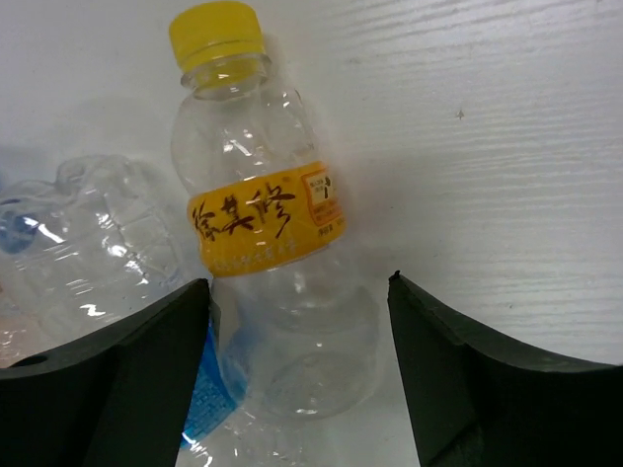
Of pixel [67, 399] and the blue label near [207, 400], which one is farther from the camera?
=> the blue label near [207, 400]
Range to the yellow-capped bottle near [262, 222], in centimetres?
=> 12.3cm from the camera.
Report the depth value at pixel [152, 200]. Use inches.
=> I'd say 7.6in.
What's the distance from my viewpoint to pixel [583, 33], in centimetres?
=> The depth is 13.4cm.
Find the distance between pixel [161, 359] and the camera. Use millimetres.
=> Roughly 101mm from the viewpoint.
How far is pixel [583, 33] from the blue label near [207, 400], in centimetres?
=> About 19.8cm apart.
